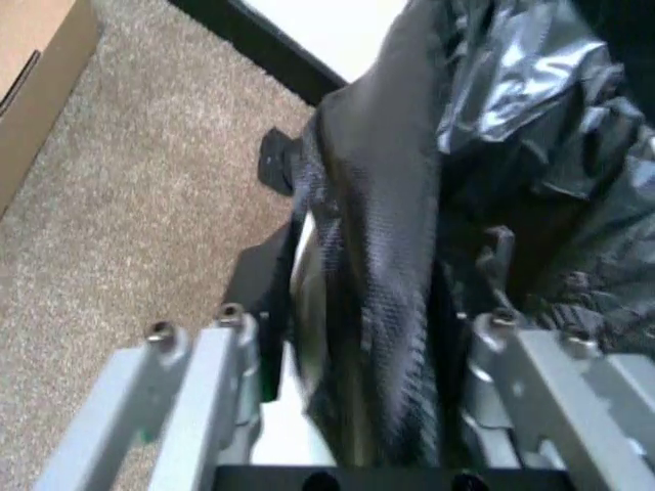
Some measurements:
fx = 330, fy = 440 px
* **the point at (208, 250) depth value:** 0.335 meters.
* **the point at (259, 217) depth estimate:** 0.369 meters.
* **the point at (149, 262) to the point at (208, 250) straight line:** 0.054 meters.
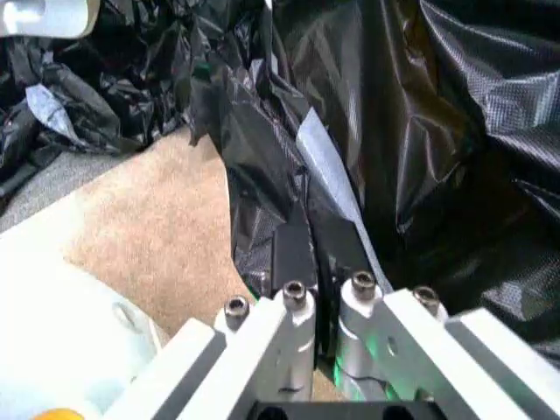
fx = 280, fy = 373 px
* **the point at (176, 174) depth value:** 0.661 meters.
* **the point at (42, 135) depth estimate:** 0.734 meters.
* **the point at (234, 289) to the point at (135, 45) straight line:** 0.563 meters.
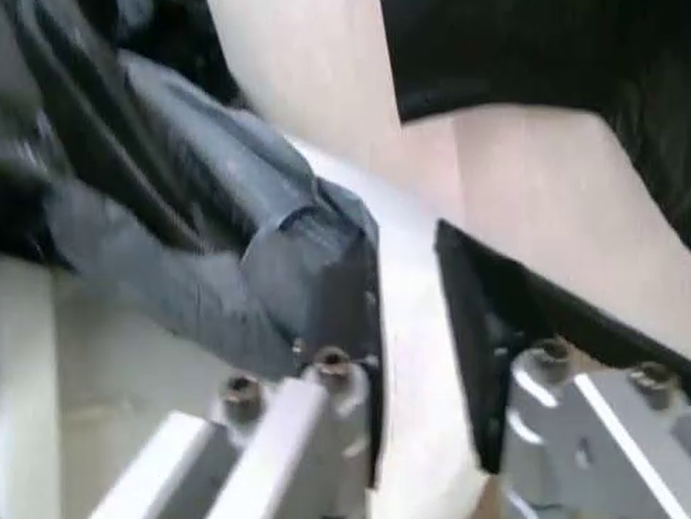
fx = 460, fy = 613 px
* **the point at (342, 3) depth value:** 0.517 meters.
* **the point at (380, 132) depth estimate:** 0.590 meters.
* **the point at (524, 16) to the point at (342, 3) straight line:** 0.232 meters.
